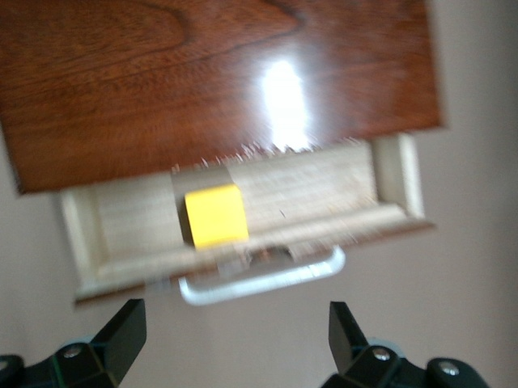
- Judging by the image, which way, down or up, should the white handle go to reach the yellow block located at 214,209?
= up
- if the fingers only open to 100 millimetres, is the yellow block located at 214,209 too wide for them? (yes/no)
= No.
